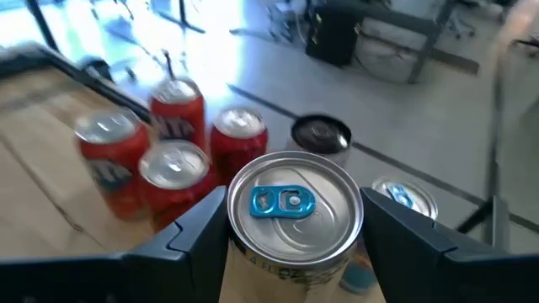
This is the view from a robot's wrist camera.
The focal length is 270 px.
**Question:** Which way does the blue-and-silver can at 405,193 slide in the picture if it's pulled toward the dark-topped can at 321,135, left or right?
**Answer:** Left.

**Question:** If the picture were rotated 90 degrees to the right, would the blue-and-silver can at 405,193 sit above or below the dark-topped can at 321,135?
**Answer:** Below.

